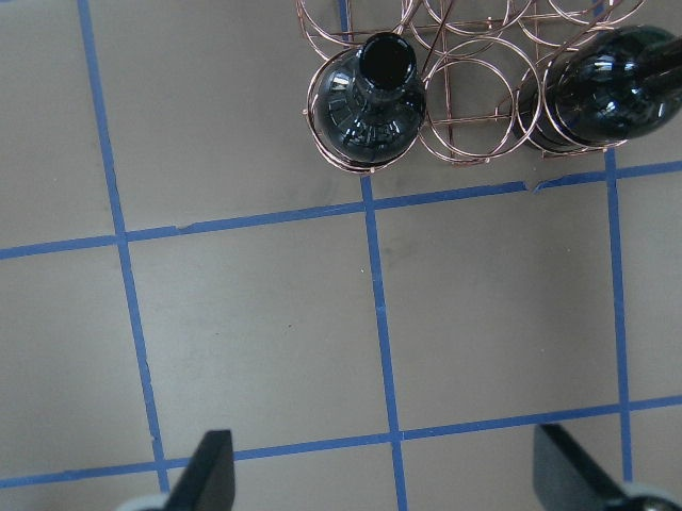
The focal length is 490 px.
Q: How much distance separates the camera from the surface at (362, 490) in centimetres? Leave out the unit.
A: 51.4
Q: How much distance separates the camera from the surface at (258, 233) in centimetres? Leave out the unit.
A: 48.2
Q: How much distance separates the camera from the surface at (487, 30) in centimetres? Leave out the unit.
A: 46.2
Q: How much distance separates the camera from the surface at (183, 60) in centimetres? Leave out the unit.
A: 46.2
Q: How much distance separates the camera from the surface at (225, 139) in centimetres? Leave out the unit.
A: 47.1
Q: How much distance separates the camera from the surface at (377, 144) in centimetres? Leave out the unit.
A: 30.3
